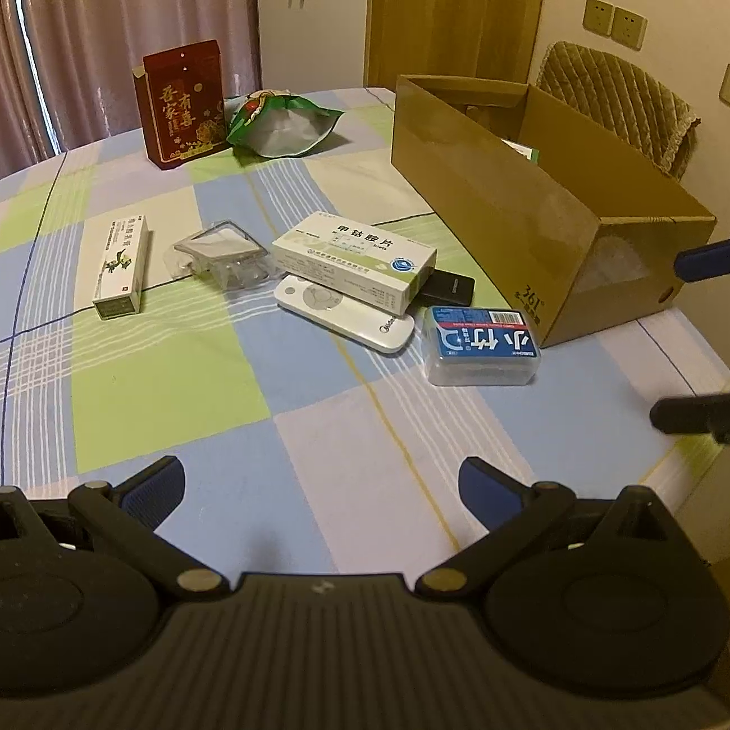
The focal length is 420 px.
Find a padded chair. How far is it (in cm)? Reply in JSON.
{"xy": [619, 96], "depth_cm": 56.2}
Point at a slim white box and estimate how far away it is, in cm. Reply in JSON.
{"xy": [122, 265], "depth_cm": 33.1}
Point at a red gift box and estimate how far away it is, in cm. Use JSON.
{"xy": [181, 101], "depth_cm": 42.5}
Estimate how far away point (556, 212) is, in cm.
24.3
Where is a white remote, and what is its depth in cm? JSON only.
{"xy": [344, 315], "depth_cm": 30.7}
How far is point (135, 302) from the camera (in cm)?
32.2
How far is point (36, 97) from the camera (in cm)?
93.9
